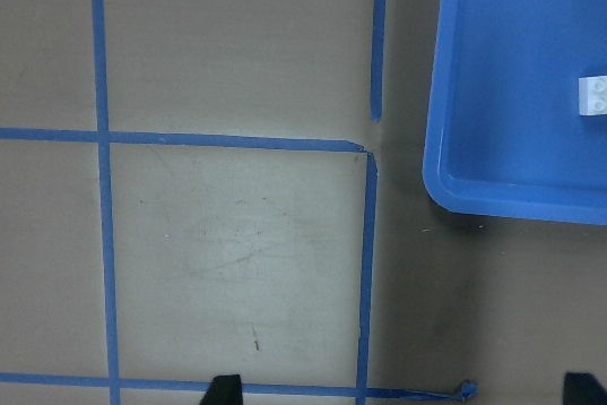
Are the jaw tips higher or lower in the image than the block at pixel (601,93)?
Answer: Lower
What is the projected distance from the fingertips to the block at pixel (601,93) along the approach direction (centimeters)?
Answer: 28.9 cm
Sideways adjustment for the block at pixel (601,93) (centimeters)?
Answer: Right by 18.6 cm
